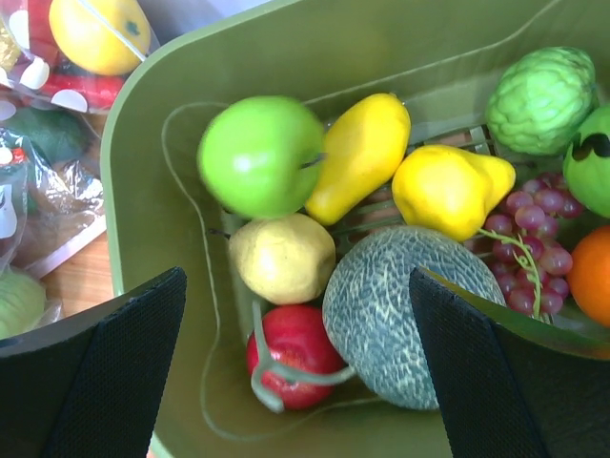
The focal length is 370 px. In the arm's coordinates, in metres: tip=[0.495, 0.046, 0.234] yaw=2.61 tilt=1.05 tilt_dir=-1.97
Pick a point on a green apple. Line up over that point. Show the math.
Green apple: pixel (259, 155)
Where the gripper would land: (331, 282)
Gap right in the picture: about -0.032 m
Gap up in the picture: about 0.070 m
Picture right, in the arm's axes = (cos(yaw), sin(yaw)) = (cos(2.61), sin(2.61)) = (-0.862, 0.507)
Picture up, in the arm's axes = (-sin(yaw), cos(yaw)) = (-0.507, -0.862)
Move = gap right * picture right + gap up * picture up = -0.032 * (-0.862, 0.507) + 0.070 * (-0.507, -0.862) = (-0.008, -0.077) m
Target = tip + move = (0.495, 0.046) + (-0.008, -0.077) = (0.487, -0.031) m
Length of the move = sqrt((-0.008)^2 + (-0.077)^2) = 0.077 m
Already lined up (within 0.02 m)? 0.077 >= 0.02, so no
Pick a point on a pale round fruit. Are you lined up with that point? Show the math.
Pale round fruit: pixel (280, 258)
Where the gripper would land: (331, 282)
Gap right in the picture: about -0.042 m
Gap up in the picture: about 0.020 m
Picture right, in the arm's axes = (cos(yaw), sin(yaw)) = (cos(2.61), sin(2.61)) = (-0.862, 0.507)
Picture up, in the arm's axes = (-sin(yaw), cos(yaw)) = (-0.507, -0.862)
Move = gap right * picture right + gap up * picture up = -0.042 * (-0.862, 0.507) + 0.020 * (-0.507, -0.862) = (0.026, -0.039) m
Target = tip + move = (0.495, 0.046) + (0.026, -0.039) = (0.521, 0.007) m
Length of the move = sqrt(0.026^2 + (-0.039)^2) = 0.047 m
Lined up (within 0.02 m)? 0.047 >= 0.02, so no
